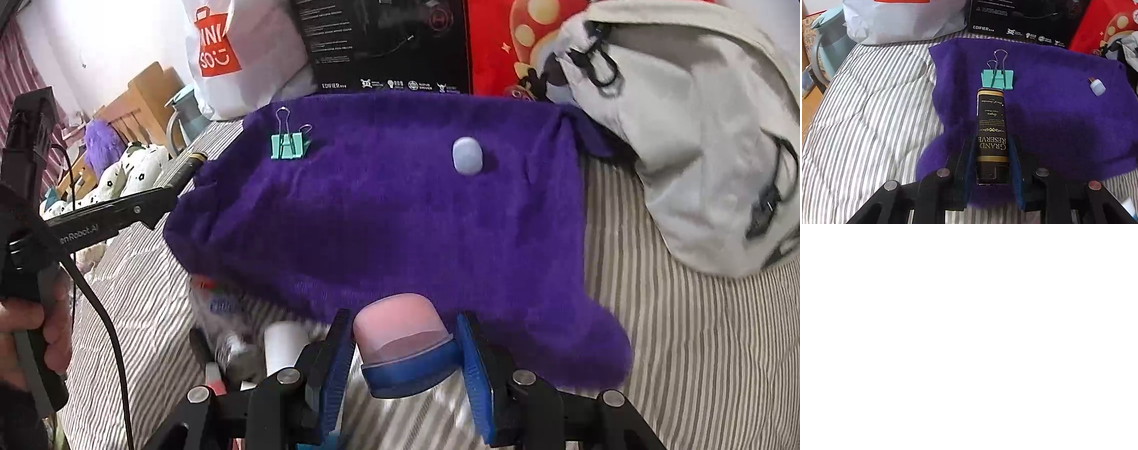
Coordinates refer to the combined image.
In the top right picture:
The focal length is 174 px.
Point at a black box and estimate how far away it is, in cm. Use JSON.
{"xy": [992, 133], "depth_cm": 12.0}
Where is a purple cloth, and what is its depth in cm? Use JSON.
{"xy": [1065, 113], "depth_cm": 23.2}
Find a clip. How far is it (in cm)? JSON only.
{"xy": [998, 79], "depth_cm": 23.2}
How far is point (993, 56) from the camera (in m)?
0.257
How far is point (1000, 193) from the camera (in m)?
0.136
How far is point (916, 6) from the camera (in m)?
0.205
